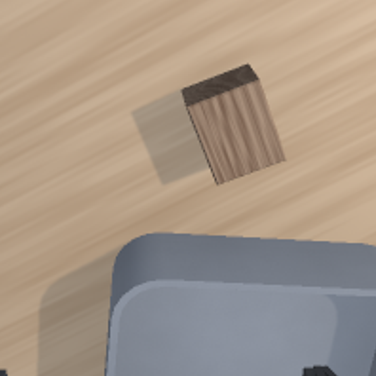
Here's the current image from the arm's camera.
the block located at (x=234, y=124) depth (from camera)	20.8 centimeters
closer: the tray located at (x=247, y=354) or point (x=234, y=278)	point (x=234, y=278)
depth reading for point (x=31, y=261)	24.9 centimeters
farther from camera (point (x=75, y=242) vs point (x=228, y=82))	point (x=75, y=242)
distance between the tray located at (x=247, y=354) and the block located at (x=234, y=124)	11.5 centimeters
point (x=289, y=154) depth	23.8 centimeters
